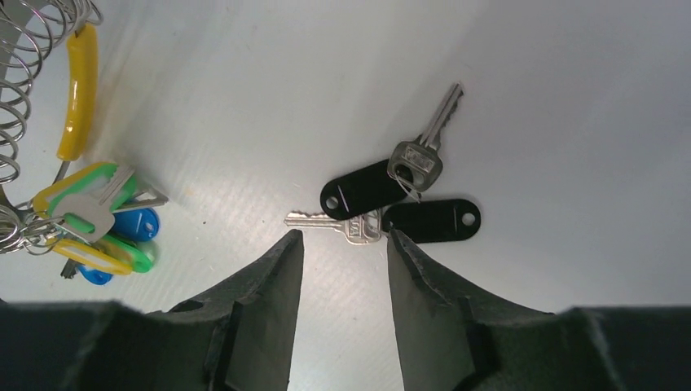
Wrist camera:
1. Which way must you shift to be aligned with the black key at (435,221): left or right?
right
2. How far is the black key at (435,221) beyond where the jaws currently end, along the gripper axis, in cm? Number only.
1.8
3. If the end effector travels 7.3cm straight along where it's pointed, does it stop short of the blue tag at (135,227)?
No
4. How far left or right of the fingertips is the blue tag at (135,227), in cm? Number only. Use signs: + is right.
-12.5
